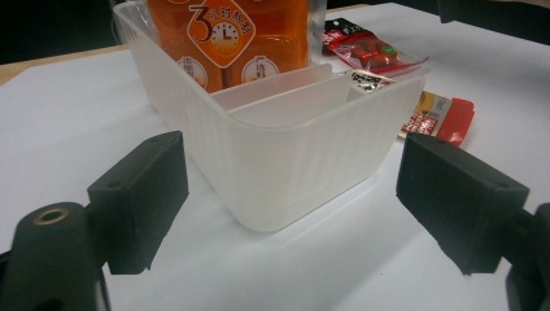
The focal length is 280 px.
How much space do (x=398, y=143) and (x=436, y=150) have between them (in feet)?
0.643

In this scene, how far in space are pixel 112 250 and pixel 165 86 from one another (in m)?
0.154

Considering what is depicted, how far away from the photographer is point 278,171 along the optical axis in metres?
0.136

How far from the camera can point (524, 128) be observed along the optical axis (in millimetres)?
302

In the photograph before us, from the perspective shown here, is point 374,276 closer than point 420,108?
Yes

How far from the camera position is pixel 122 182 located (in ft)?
0.220

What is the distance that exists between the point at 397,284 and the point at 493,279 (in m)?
0.061

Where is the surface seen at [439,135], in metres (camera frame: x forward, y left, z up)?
(0.260, -0.152, 0.019)

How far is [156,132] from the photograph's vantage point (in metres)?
0.266

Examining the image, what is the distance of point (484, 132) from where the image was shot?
29.2 cm

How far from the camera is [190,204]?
0.670 ft

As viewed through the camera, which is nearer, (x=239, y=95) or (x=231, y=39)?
(x=239, y=95)

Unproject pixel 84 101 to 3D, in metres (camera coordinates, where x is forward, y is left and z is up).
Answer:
(0.300, 0.205, 0.058)

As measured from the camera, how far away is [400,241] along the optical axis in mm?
188

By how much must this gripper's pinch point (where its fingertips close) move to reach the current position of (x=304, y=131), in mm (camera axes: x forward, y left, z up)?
(15, -8, 6)

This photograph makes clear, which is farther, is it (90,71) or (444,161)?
(90,71)

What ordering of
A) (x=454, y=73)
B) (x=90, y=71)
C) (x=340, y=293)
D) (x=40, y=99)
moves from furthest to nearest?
(x=454, y=73) > (x=90, y=71) > (x=40, y=99) > (x=340, y=293)

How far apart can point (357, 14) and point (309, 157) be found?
0.583 meters

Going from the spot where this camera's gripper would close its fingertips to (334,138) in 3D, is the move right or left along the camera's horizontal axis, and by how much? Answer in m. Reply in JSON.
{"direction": "right", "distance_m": 0.025}

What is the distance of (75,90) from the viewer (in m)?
0.317

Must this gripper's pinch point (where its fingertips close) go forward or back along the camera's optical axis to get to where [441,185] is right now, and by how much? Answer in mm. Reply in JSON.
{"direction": "back", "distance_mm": 23}

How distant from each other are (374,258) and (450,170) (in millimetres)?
116

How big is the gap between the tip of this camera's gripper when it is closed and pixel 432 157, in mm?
49

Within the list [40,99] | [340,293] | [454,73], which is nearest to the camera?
[340,293]

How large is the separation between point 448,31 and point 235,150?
0.604 meters

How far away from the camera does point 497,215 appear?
0.071m

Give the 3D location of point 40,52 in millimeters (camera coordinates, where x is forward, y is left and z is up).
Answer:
(1588, 1332, 588)
